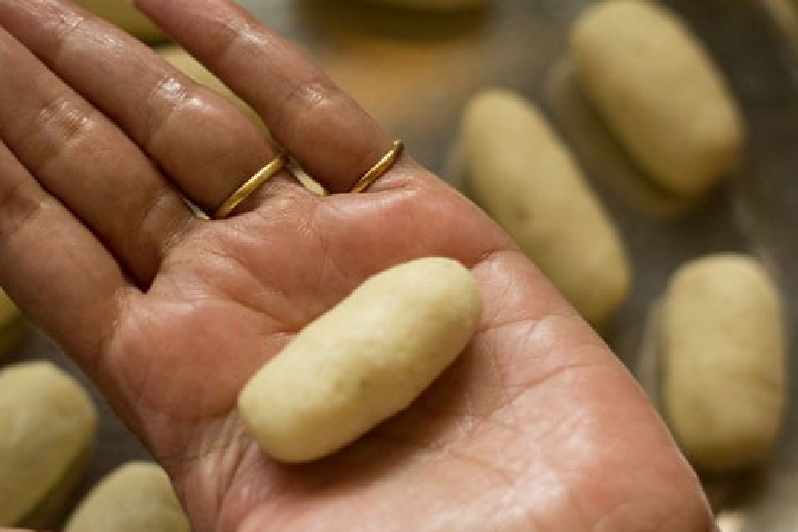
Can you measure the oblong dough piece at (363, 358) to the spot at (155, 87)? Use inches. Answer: 3.1 inches or so.
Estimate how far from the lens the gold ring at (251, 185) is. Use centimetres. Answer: Close to 34.9 centimetres.
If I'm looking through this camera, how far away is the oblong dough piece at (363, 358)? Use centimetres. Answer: 31.3 centimetres or so.
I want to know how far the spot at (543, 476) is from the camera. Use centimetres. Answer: Around 31.4 centimetres.
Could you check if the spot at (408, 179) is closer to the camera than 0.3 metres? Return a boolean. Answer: false
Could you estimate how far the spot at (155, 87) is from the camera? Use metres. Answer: Approximately 0.354 metres.
